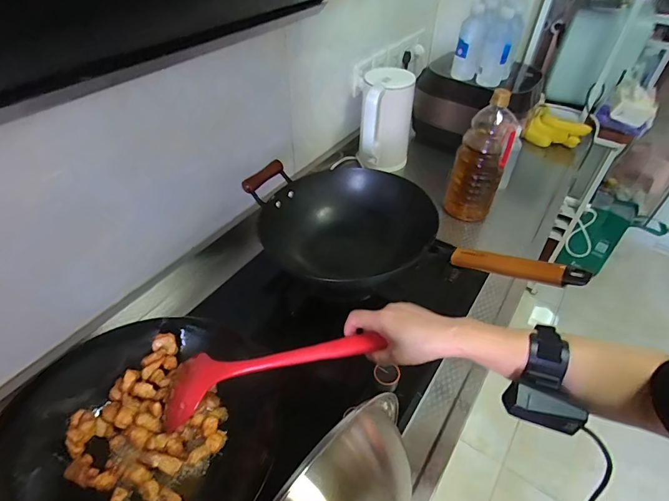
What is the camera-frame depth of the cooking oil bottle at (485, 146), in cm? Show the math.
Edge pixels: (506, 89), (459, 220)
True size across the line of sight ≈ 30.9 cm
Apparent size = sqrt((506 - 459)^2 + (220 - 89)^2) = 139 px
Focal length ≈ 390 px
Distance from the camera = focal length * true size / apparent size = 390 * 30.9 / 139 = 86.7 cm
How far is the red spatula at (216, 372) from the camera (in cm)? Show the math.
Edge pixels: (165, 419), (381, 336)
True size across the line of sight ≈ 29.0 cm
Apparent size = sqrt((381 - 165)^2 + (419 - 336)^2) = 231 px
Distance from the camera = focal length * true size / apparent size = 390 * 29.0 / 231 = 49.0 cm
